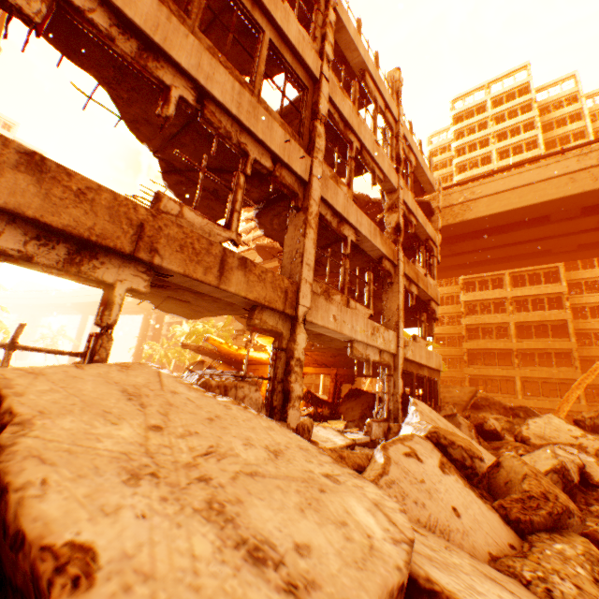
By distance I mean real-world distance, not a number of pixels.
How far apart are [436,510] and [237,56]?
9808 millimetres

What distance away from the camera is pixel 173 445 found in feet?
5.89

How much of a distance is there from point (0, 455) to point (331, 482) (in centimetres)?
179

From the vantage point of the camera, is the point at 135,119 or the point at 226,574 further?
the point at 135,119

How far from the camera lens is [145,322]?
6038 centimetres

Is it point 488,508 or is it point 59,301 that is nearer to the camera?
point 488,508

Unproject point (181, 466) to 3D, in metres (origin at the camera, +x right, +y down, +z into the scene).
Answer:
(-0.64, 0.90, 1.61)

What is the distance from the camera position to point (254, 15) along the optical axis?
5949 millimetres

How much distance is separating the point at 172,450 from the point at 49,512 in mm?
711

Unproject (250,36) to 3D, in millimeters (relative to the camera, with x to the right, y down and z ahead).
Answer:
(-1117, -5968, 6809)

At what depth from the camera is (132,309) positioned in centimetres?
6950

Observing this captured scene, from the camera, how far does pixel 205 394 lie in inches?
115

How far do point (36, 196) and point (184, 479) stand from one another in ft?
10.1

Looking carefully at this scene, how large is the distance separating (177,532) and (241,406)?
1812mm

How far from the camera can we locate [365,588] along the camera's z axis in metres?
1.25

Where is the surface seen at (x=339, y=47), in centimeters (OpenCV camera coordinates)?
(128, -815, 967)

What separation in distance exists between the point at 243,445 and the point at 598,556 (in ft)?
15.2

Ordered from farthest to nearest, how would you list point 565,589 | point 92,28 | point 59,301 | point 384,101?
point 59,301 > point 384,101 > point 92,28 > point 565,589

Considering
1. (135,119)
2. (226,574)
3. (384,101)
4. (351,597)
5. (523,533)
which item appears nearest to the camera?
(226,574)

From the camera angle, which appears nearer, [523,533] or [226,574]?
[226,574]

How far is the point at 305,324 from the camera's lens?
592 centimetres

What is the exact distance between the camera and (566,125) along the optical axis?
133ft

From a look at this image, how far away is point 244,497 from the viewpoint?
1550mm
